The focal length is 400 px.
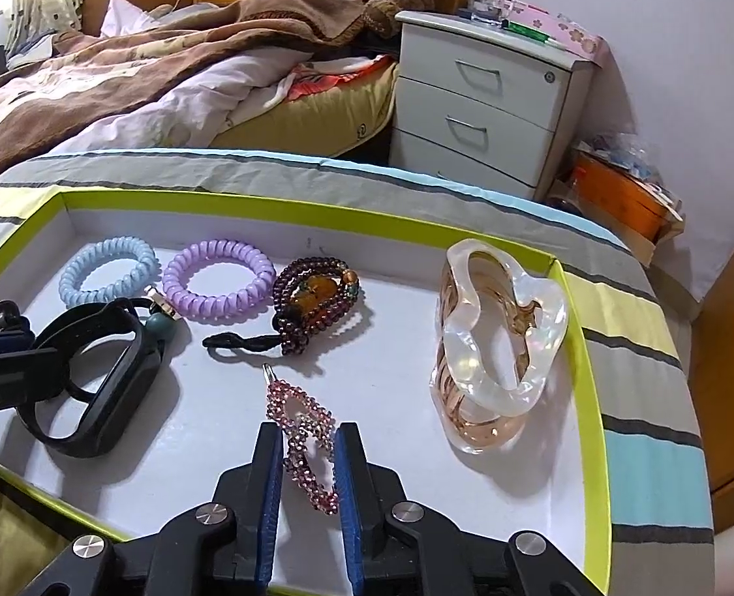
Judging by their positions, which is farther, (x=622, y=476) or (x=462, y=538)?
(x=622, y=476)

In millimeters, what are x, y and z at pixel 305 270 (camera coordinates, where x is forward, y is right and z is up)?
(180, -27, 13)

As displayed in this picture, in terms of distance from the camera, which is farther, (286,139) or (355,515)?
(286,139)

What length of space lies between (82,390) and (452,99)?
0.895m

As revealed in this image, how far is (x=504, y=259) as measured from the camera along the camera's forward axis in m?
0.171

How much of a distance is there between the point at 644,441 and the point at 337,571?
15.0 centimetres

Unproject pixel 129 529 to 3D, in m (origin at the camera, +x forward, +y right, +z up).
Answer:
(0.099, -0.076, -0.076)

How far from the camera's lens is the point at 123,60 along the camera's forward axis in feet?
2.873

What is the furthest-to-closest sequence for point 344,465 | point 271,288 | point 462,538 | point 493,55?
point 493,55, point 271,288, point 344,465, point 462,538

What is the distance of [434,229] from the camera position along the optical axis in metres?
0.181

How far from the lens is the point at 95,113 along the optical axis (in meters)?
0.518

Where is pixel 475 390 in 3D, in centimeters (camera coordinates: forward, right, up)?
(11.5, 3.3, -2.7)

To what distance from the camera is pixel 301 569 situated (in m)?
0.101

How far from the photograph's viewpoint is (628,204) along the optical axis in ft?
2.845

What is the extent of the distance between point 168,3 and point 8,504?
2246mm

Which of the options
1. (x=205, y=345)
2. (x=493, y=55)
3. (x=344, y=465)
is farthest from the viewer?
(x=493, y=55)

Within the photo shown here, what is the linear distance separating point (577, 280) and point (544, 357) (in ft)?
0.401

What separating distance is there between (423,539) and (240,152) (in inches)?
11.46

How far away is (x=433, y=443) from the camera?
0.459 ft

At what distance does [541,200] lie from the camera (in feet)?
2.973

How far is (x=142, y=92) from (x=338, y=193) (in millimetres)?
615

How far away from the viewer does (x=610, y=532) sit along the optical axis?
0.088 metres

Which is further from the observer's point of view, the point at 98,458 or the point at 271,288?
the point at 271,288
